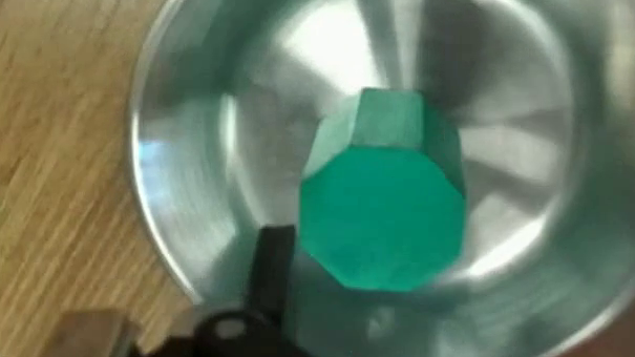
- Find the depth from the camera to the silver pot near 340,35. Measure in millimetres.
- 198 mm
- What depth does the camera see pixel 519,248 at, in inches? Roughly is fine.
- 9 in
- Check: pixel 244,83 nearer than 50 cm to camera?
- yes
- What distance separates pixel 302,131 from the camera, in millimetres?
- 212 mm
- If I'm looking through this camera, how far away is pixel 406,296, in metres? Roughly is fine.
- 0.23 m
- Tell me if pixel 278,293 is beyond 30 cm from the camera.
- no
